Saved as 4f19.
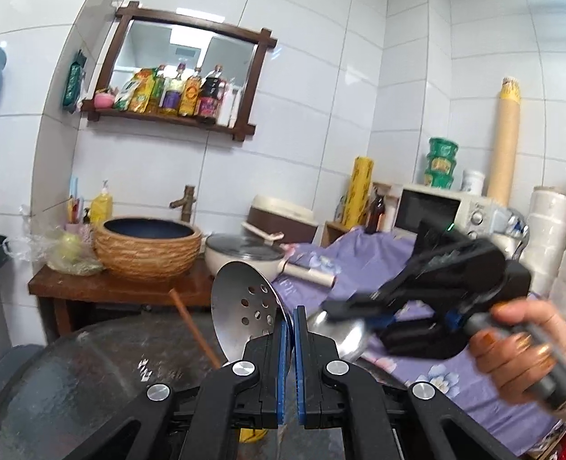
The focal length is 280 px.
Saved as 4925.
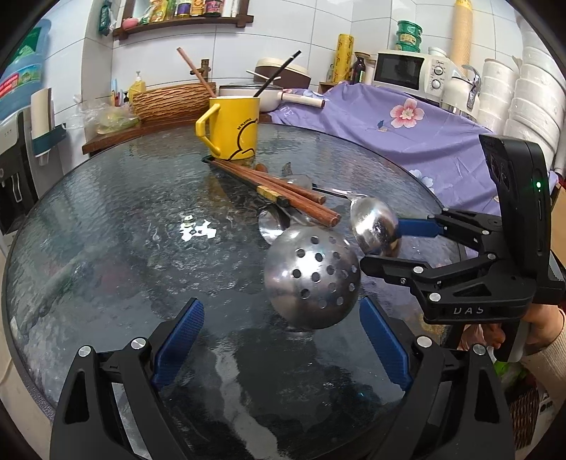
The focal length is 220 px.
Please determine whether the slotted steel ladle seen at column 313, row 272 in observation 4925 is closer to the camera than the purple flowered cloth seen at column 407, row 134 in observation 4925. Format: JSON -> {"estimate": true}
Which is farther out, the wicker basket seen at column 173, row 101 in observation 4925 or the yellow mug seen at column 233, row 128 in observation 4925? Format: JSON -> {"estimate": "wicker basket"}
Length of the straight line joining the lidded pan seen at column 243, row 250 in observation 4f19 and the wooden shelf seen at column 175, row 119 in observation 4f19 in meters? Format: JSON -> {"estimate_m": 0.587}
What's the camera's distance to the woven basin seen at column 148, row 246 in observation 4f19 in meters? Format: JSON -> {"estimate_m": 0.717}
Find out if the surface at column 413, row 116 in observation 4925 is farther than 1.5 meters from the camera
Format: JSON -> {"estimate": false}
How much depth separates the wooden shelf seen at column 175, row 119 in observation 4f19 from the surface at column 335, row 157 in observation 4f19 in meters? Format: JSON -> {"estimate_m": 0.460}
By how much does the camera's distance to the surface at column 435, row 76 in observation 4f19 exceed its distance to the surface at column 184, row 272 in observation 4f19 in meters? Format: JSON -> {"estimate_m": 0.269}
